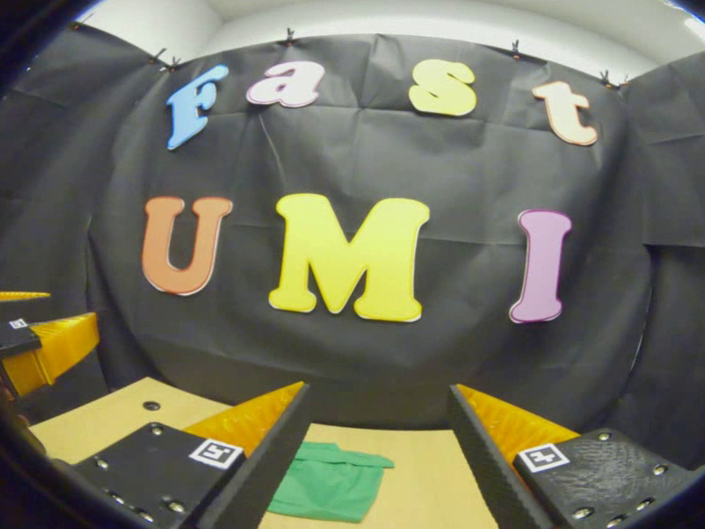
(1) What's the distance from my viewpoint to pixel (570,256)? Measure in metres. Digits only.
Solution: 0.586
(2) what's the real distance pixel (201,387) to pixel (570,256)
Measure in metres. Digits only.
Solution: 1.072
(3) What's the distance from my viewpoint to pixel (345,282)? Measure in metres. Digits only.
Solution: 0.650
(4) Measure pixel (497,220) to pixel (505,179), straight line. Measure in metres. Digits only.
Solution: 0.140
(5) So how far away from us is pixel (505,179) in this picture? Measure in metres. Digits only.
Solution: 0.641
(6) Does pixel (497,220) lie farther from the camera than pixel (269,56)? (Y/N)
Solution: N
